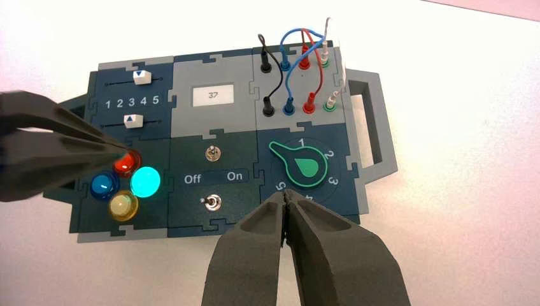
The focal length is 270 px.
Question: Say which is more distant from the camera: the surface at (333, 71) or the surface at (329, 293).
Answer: The surface at (333, 71)

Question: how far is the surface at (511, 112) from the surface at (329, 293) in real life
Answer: About 397 mm

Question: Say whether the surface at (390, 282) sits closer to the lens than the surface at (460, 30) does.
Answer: Yes

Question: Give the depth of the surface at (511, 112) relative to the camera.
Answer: About 332 mm

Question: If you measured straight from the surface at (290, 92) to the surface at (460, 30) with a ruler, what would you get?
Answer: About 270 mm

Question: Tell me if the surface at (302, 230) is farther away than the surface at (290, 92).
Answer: No

